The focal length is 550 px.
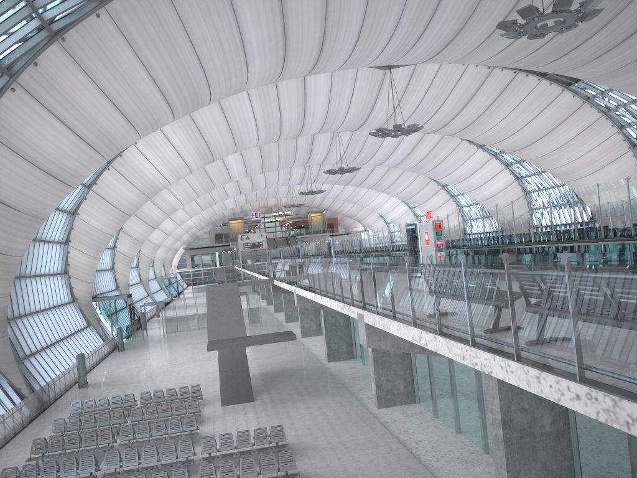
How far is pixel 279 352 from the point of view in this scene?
116 feet

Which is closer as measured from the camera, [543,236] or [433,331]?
[433,331]

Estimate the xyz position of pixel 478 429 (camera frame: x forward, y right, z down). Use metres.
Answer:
(16.44, 4.77, 5.66)

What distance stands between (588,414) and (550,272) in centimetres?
117

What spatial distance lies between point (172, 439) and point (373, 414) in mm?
7413

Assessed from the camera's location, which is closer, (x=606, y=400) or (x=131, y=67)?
(x=606, y=400)

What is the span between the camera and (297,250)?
143 ft

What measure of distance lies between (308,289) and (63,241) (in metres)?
28.8

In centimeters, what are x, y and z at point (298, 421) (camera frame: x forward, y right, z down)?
(2053, -73, 680)

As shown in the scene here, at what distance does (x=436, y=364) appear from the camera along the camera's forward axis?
19302 mm

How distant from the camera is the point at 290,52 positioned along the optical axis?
2740 centimetres

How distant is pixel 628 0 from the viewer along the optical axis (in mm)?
27606

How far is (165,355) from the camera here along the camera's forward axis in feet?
128

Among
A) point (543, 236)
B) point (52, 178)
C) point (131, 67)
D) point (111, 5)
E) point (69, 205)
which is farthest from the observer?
point (69, 205)

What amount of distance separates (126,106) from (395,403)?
17.4 m

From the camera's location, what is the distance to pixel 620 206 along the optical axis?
40.8ft

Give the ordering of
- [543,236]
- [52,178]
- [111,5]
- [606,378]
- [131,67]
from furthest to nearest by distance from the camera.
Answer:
[52,178]
[131,67]
[111,5]
[543,236]
[606,378]

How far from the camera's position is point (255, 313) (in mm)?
49944

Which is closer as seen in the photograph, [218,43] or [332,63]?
[218,43]

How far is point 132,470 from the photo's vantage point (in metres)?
16.1

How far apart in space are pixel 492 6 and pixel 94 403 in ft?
86.5

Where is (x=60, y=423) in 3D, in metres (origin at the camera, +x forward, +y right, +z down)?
(20.89, -9.76, 6.98)

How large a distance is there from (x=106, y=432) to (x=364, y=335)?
12427 millimetres
